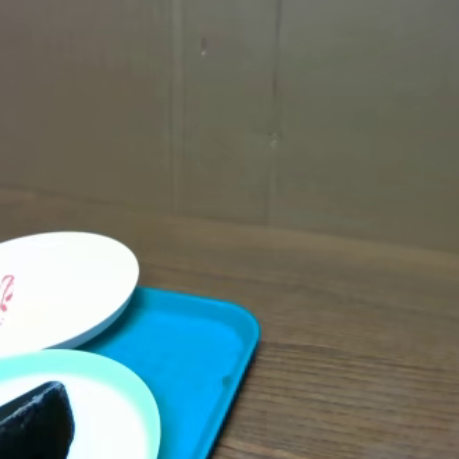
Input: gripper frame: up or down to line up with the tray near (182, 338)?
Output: down
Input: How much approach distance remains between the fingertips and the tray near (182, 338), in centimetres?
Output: approx. 25.5 centimetres
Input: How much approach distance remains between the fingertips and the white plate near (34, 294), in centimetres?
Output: approx. 30.1 centimetres
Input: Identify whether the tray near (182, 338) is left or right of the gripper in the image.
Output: left
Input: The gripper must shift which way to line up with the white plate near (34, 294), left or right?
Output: left
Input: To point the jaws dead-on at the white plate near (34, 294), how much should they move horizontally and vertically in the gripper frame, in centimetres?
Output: left: 24.5 centimetres, then down: 15.5 centimetres
